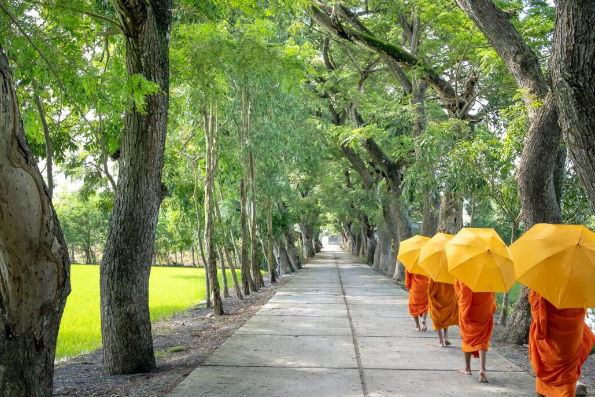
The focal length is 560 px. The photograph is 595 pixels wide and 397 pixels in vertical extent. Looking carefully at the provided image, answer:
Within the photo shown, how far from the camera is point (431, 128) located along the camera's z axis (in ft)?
35.5

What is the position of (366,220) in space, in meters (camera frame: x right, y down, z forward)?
(4.27, 1.32, 33.92)

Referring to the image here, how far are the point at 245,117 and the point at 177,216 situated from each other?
3.73 meters

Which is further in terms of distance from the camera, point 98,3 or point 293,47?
point 293,47

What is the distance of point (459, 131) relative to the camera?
1167cm

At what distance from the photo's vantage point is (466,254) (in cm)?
629

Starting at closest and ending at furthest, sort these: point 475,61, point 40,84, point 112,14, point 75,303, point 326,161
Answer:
point 40,84 < point 112,14 < point 475,61 < point 75,303 < point 326,161

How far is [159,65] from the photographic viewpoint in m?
6.88

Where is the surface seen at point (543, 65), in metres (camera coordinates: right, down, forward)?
(5.11, -2.77, 11.35)

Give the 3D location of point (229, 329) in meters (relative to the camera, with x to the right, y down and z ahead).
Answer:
(-1.27, 2.43, 10.46)

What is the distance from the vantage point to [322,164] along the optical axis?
83.1ft

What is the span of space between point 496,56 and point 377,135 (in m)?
5.34

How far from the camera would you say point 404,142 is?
1391 cm

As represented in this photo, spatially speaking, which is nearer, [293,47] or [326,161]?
[293,47]

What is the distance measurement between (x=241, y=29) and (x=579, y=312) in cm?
764

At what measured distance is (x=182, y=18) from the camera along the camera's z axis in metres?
10.1

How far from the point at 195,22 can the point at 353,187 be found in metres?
18.1

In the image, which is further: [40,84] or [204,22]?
[204,22]

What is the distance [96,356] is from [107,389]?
3.28 meters

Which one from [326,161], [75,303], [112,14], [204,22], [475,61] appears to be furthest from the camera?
[326,161]

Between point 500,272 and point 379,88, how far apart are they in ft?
52.4

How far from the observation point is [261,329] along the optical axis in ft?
32.5

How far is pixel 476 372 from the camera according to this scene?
6.83 m
